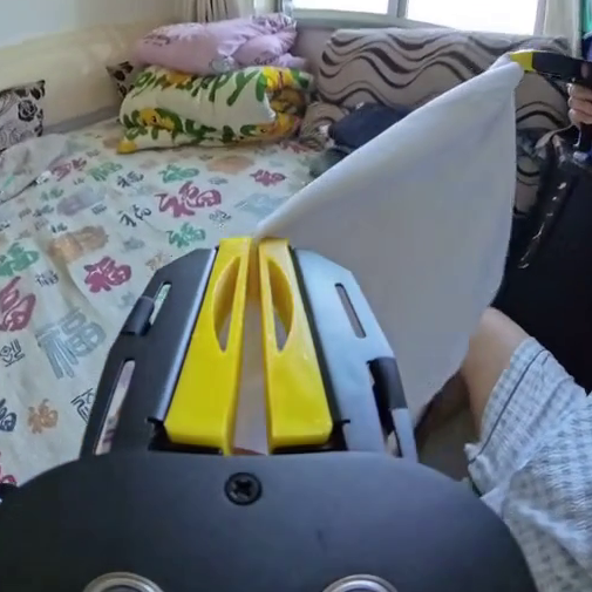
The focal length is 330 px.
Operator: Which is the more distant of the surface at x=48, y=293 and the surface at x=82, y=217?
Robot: surface at x=82, y=217
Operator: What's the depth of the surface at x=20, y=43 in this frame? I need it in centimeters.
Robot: 108.0
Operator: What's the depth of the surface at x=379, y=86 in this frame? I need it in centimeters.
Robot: 114.8
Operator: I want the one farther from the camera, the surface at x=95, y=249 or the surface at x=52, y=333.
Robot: surface at x=95, y=249
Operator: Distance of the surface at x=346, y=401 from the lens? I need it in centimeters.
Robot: 7.3
